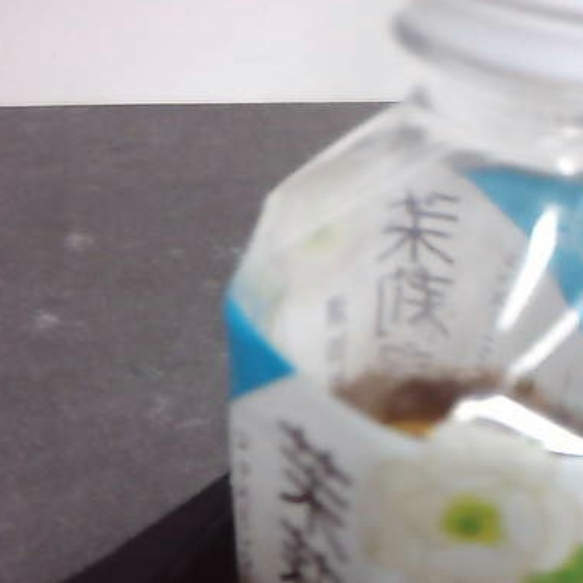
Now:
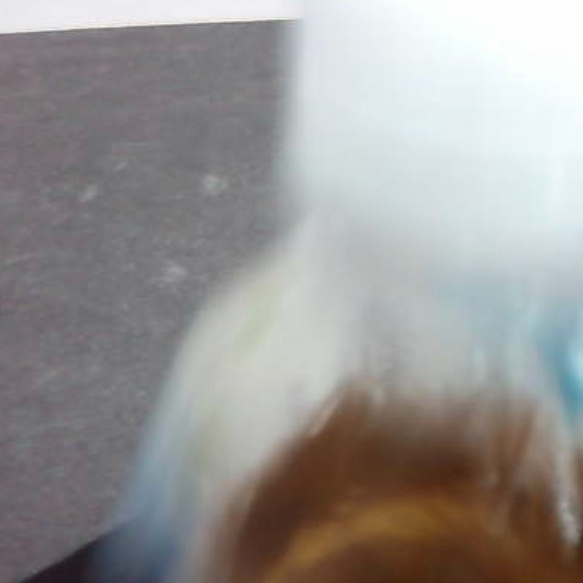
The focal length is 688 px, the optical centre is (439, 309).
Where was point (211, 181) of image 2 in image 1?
[75, 239]
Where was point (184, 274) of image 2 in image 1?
[58, 321]
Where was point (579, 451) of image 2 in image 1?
hidden
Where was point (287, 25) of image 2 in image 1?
[140, 107]
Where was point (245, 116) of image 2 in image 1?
[104, 183]
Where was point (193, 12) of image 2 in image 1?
[38, 94]
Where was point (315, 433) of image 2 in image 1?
hidden
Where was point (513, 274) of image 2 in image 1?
hidden
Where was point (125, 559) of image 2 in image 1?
on the gripper
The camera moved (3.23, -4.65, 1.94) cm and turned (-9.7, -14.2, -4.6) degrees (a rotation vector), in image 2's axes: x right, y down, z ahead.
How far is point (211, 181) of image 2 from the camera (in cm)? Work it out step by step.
Match in image 1: (75, 239)
Lens distortion: small
Corrected for the turn = (75, 239) rotated by (9.7, 14.2, 4.6) degrees = (274, 109)
Parallax in y = 109 − 181 = -72 px
Pixels from centre = 109 − 309 = -200 px
Depth = (focal length × move down − pixels from centre × move ahead) / parallax = (688 × (-4.65) − (-200) × 1.94) / (-72) = (-3199.2 − (-388)) / (-72) = -2811.2 / (-72) = 39.0 cm
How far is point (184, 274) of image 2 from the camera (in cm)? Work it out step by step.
Match in image 1: (58, 321)
Lens distortion: small
Corrected for the turn = (58, 321) rotated by (9.7, 14.2, 4.6) degrees = (259, 186)
Parallax in y = 186 − 274 = -88 px
Pixels from centre = 186 − 309 = -123 px
Depth = (focal length × move down − pixels from centre × move ahead) / parallax = (688 × (-4.65) − (-123) × 1.94) / (-88) = (-3199.2 − (-238.62)) / (-88) = -2960.58 / (-88) = 33.6 cm
